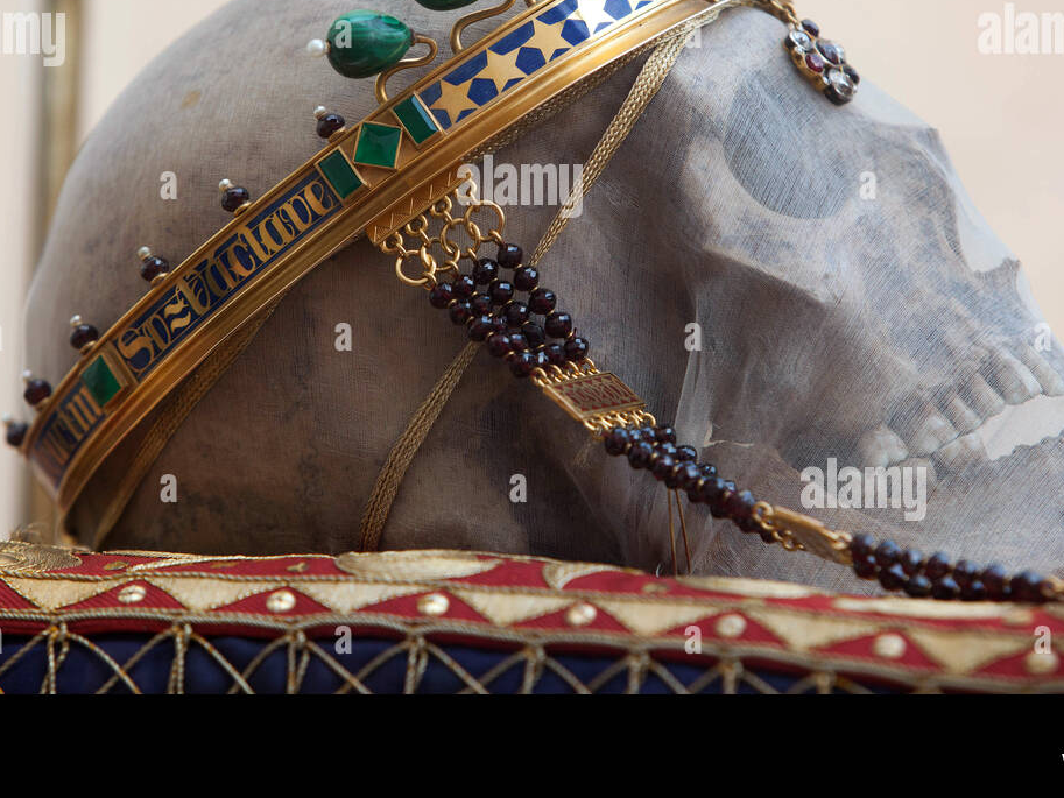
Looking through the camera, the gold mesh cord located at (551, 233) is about 14.9 inches away.
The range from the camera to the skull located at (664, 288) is 15.2 inches.
